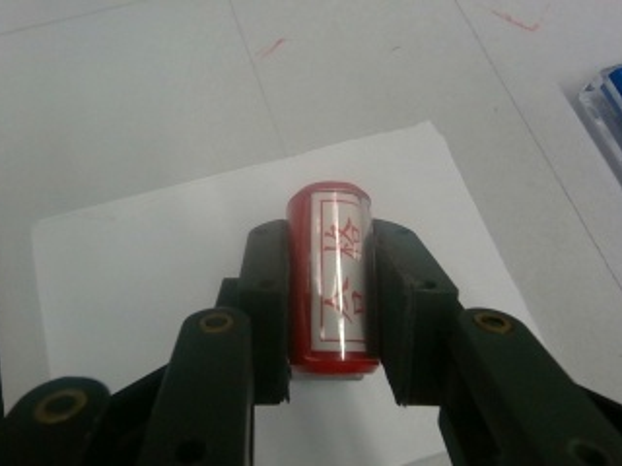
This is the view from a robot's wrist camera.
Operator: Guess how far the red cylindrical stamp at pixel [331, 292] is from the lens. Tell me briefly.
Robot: In camera coordinates, the red cylindrical stamp at pixel [331, 292] has a depth of 3.5 in.
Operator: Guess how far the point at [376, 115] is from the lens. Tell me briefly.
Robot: In camera coordinates, the point at [376, 115] has a depth of 6.4 in.
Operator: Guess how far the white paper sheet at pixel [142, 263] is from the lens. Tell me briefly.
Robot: In camera coordinates, the white paper sheet at pixel [142, 263] has a depth of 5.5 in.
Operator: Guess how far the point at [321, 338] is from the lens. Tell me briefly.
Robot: In camera coordinates, the point at [321, 338] has a depth of 3.4 in.
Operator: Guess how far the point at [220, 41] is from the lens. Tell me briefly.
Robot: In camera coordinates, the point at [220, 41] has a depth of 6.7 in.
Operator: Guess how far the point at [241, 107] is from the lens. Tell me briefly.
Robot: In camera coordinates, the point at [241, 107] has a depth of 6.3 in.
